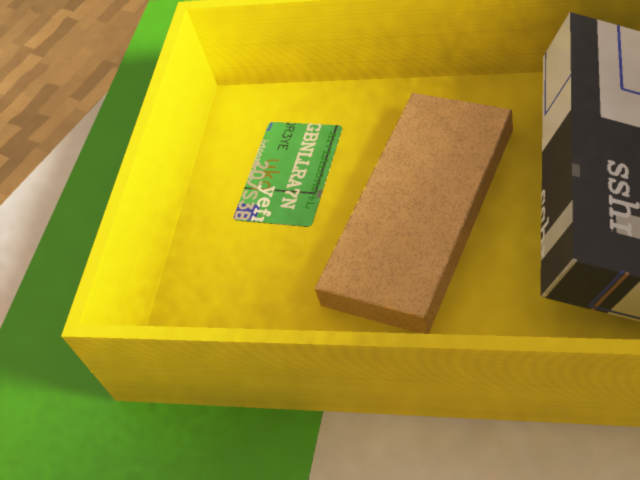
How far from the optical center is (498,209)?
0.553 metres

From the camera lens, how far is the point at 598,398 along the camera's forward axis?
442mm

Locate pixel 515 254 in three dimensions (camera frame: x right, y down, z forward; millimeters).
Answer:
(114, 8, 532)

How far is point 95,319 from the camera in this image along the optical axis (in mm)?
493

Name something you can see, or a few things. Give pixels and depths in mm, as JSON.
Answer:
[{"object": "card", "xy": [288, 174], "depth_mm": 604}]

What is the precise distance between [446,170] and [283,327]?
13.6 cm

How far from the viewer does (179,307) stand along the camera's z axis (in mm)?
558

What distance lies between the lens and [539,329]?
500mm

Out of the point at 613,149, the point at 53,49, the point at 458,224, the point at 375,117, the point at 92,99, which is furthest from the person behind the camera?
the point at 53,49

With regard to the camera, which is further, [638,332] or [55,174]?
[55,174]

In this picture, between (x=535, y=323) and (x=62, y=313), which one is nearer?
(x=535, y=323)

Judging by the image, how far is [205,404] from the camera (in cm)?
51.7

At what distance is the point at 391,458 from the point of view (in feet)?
1.569

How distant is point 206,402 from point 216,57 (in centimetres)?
25.7

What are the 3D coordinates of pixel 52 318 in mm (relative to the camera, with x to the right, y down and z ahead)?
(-169, 50, 577)

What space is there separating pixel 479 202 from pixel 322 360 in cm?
15.9

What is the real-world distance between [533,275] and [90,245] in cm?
28.8

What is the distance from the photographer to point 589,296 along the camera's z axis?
46.1 centimetres
